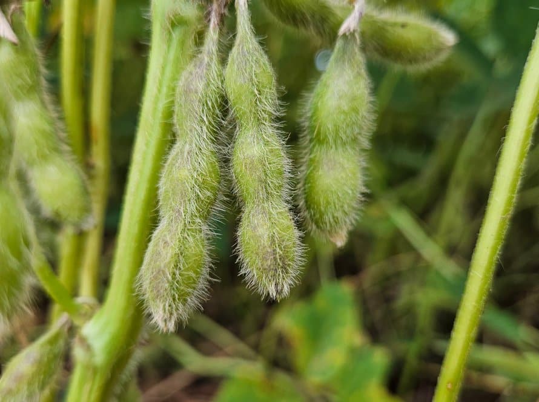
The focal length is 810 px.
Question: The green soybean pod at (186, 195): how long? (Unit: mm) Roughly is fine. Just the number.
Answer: 52

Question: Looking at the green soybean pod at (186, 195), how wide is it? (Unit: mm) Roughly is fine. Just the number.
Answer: 9

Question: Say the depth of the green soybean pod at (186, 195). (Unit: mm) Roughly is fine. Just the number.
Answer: 129

